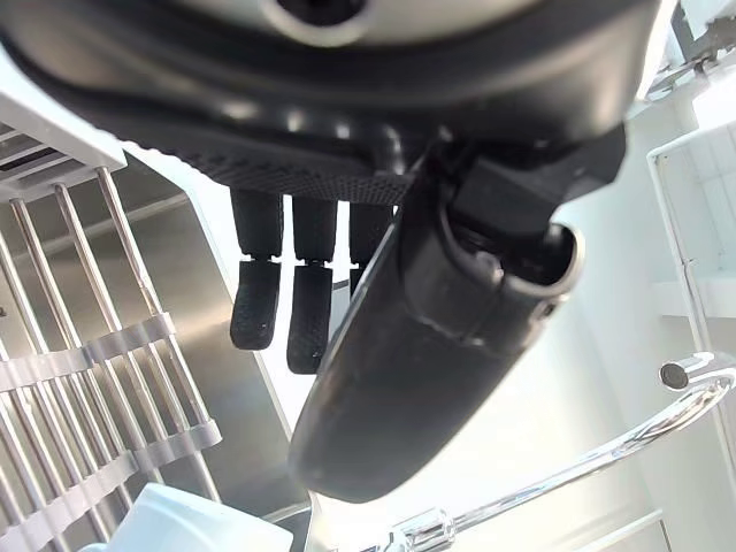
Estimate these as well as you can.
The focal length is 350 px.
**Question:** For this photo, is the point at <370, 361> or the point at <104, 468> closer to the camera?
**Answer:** point at <370, 361>

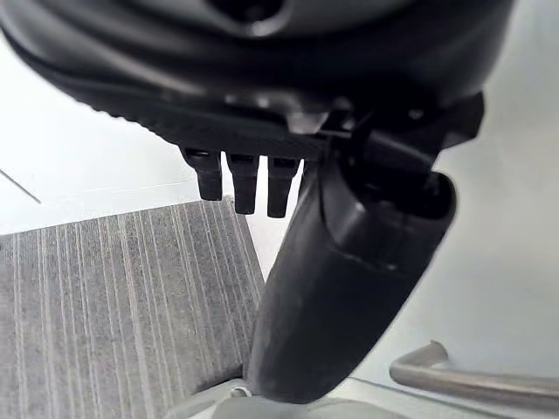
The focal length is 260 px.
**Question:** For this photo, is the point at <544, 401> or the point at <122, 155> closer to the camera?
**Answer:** point at <544, 401>

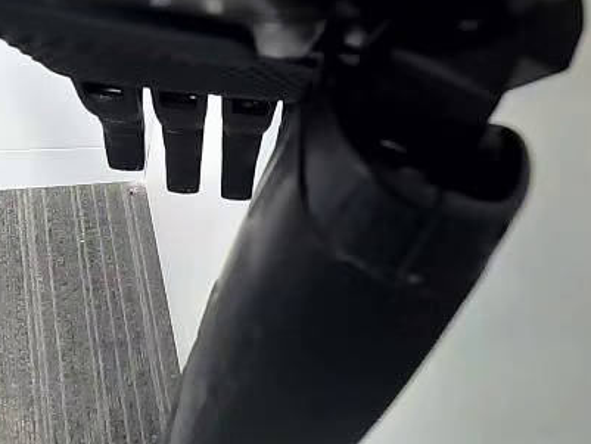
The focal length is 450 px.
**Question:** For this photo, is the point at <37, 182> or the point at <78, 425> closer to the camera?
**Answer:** point at <78, 425>

